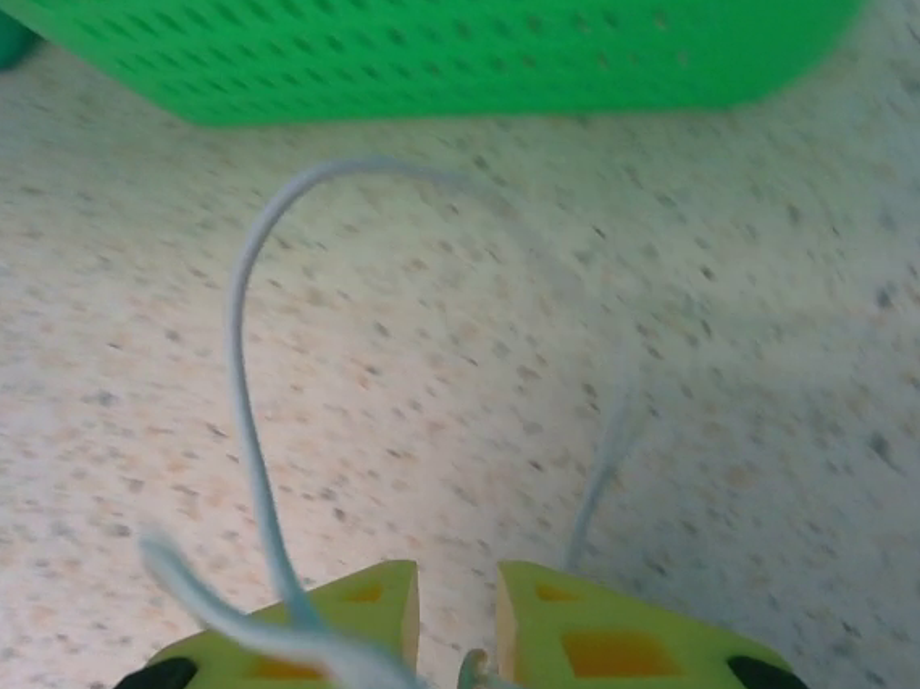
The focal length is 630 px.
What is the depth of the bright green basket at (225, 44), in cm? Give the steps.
Physical size ≈ 17.2 cm
Edges: (62, 44), (832, 44)
Size in pixels = 832 - 62 = 770 px
Distance = focal length · physical size / size in pixels = 630 · 17.2 / 770 = 14.1 cm
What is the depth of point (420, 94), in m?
0.153
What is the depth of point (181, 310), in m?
0.179
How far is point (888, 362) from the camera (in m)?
0.125
